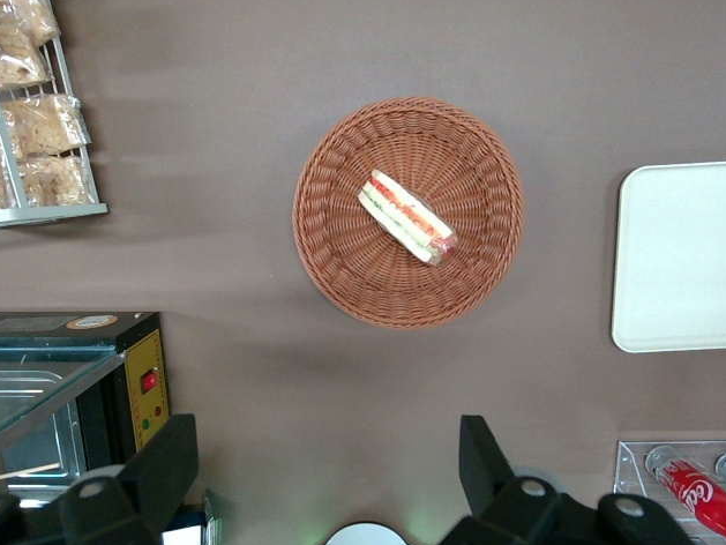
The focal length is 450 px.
How far away does the sandwich at (406, 217) sit from the point where this was shot?
20.7 inches

